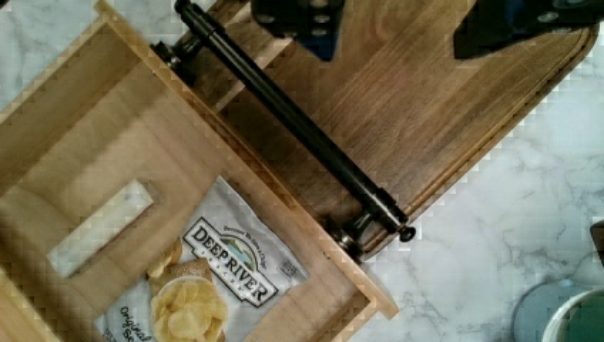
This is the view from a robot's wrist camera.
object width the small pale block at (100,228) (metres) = 0.030
